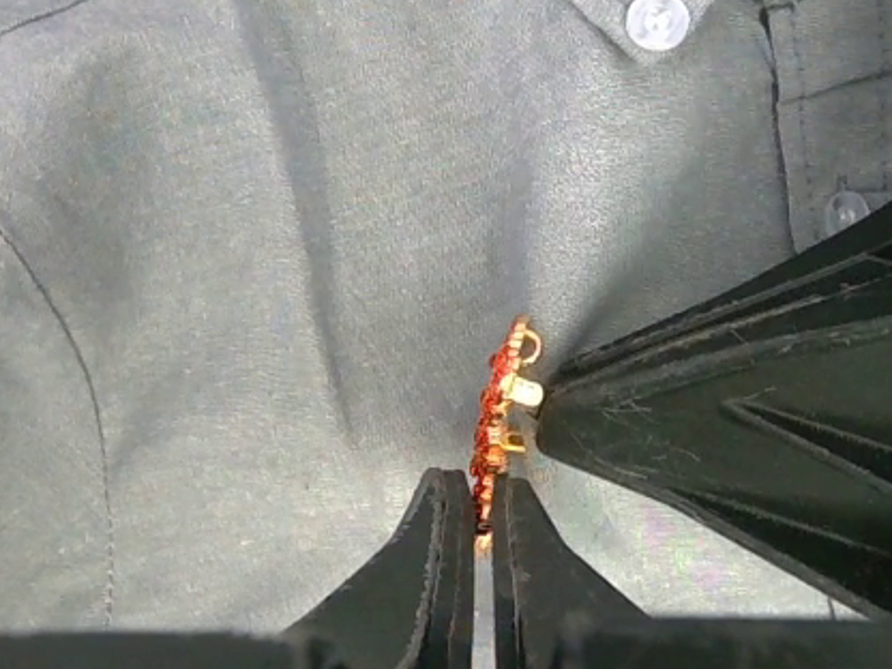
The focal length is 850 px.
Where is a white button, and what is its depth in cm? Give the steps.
Location: (657, 18)
Edge pixels: (627, 21), (689, 21)
Size in pixels = 689 - 627 = 62 px
Actual size: about 1.2 cm
Depth = focal length * actual size / size in pixels = 850 * 1.2 / 62 = 16.5 cm
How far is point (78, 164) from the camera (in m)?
0.158
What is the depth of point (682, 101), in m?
0.178
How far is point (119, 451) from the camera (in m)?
0.189
